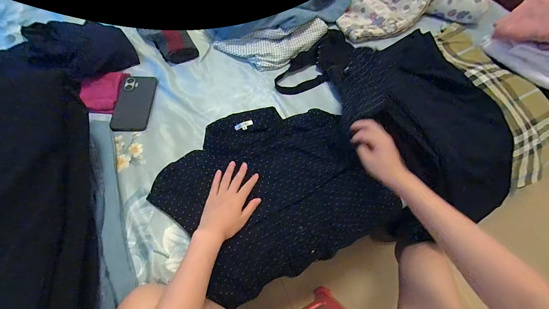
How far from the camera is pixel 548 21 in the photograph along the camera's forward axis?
0.604 m

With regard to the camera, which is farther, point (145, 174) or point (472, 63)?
point (472, 63)

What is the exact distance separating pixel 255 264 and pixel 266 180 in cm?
16.1

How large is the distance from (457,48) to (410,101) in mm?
375

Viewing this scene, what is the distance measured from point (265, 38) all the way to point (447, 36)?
0.505m

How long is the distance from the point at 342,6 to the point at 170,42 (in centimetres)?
53.4

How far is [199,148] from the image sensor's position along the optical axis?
21.31 inches

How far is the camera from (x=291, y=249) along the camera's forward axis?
48.1 cm

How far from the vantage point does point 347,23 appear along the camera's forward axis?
768mm

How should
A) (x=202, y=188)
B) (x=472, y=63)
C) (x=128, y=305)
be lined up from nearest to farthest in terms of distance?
(x=128, y=305) → (x=202, y=188) → (x=472, y=63)

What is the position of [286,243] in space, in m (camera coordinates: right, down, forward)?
(0.023, 0.173, 0.477)

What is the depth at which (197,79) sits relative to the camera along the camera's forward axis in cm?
63.8

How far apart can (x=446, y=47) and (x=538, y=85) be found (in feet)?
0.761

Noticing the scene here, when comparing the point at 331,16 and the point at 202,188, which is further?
the point at 331,16

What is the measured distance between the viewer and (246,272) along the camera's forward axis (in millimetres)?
459

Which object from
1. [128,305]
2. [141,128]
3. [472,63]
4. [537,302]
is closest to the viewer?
[537,302]

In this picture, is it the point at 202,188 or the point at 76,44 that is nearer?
the point at 202,188

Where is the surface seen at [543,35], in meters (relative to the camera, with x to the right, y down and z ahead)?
(0.659, -0.290, 0.601)

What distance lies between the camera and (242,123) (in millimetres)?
565

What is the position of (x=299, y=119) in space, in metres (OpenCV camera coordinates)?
(0.058, -0.081, 0.576)

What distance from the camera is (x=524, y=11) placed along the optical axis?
0.606 metres

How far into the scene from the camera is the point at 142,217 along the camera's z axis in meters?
0.461

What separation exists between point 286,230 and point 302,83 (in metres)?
0.380
